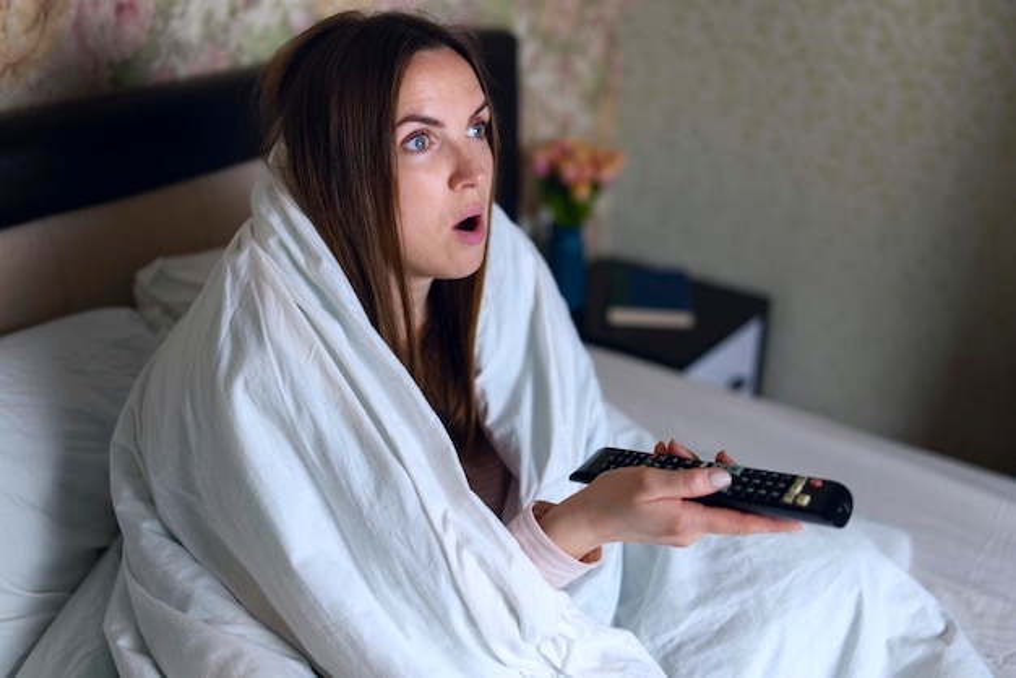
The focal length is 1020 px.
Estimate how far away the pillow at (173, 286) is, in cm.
124.3
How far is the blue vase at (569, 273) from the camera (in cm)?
207.4
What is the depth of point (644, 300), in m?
2.096
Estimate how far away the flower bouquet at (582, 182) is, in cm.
202.0
